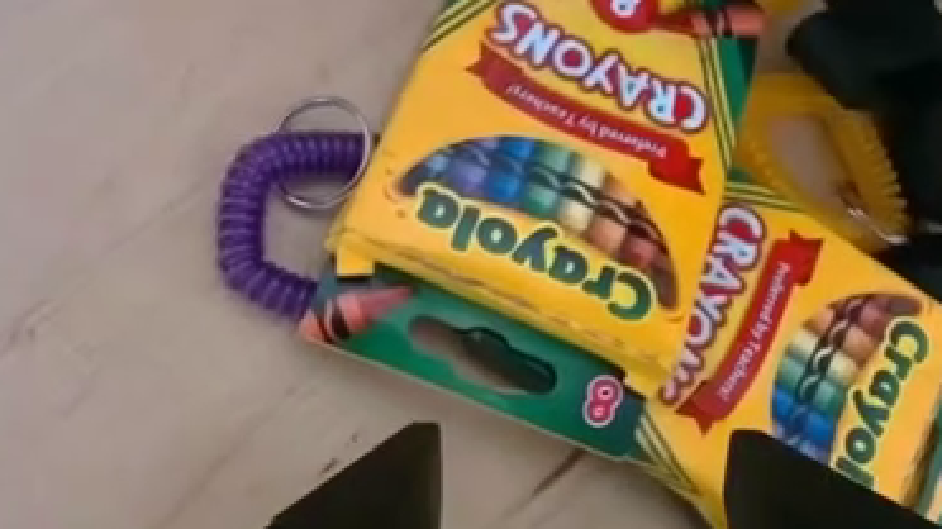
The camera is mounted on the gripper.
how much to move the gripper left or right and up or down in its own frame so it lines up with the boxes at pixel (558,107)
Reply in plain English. Move the gripper 0.2 centimetres right and 3.8 centimetres up.
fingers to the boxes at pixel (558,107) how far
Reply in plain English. Approximately 8.9 centimetres.
